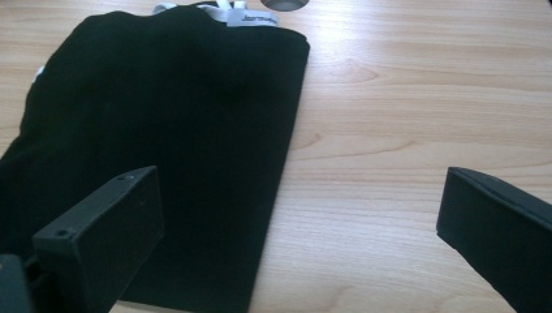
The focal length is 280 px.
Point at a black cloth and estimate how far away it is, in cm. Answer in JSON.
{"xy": [165, 90], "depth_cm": 20.0}
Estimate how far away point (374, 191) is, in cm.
17.9
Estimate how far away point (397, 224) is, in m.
0.17
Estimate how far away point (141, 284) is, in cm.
15.1
